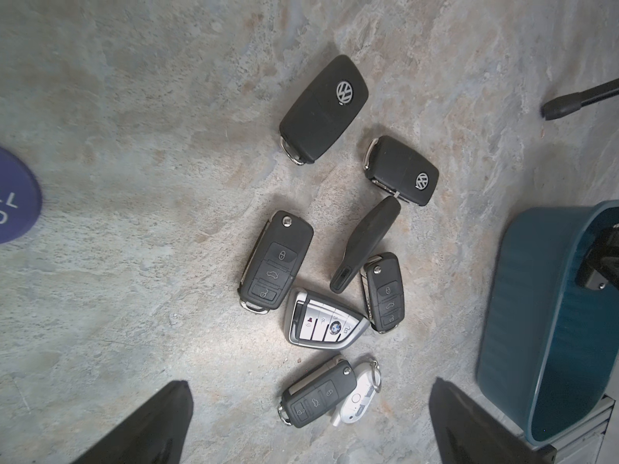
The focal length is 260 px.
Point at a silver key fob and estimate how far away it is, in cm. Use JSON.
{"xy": [322, 324], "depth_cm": 20.0}
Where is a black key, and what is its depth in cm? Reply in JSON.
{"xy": [330, 102], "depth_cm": 16.2}
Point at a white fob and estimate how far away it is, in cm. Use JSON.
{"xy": [351, 410], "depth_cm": 23.4}
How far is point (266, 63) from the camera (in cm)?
15.7
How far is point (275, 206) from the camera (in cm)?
17.9
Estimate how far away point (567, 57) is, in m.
0.258
